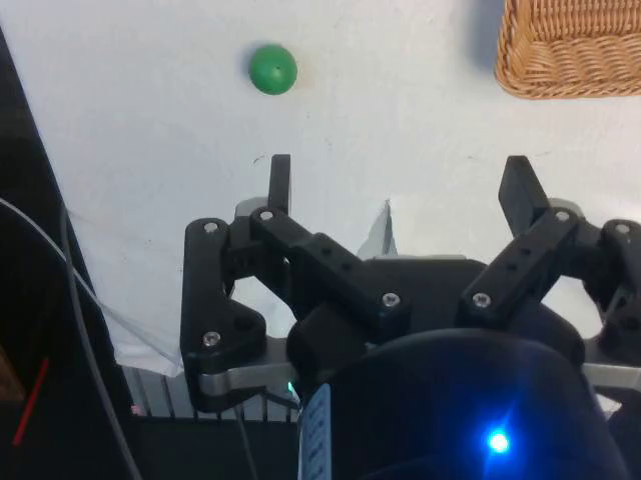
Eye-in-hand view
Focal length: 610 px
### Need depth of the small green ball at pixel 272,65 from the camera.
(A) 53.5 centimeters
(B) 35.1 centimeters
A

### In this picture, how far from the camera is the basket at pixel 564,49?
(A) 7.9 centimeters
(B) 53.3 centimeters
(C) 14.9 centimeters
(D) 28.2 centimeters
B

### How wide do my fingers need to spread to hold the small green ball at pixel 272,65?
(A) 4.2 centimeters
(B) 2.2 centimeters
(C) 1.2 centimeters
A

